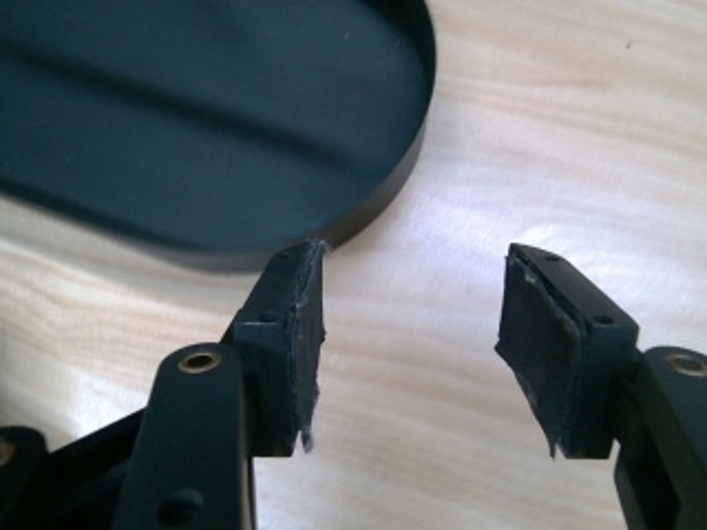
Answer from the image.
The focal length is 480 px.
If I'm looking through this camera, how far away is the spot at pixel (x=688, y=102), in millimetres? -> Roughly 196 millimetres.
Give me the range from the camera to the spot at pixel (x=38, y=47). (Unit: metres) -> It's roughly 0.22 metres from the lens.
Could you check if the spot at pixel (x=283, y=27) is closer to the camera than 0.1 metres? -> No
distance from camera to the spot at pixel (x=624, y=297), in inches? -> 7 inches.
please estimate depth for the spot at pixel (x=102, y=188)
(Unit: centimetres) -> About 20 centimetres from the camera.
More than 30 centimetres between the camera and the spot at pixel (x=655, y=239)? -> No
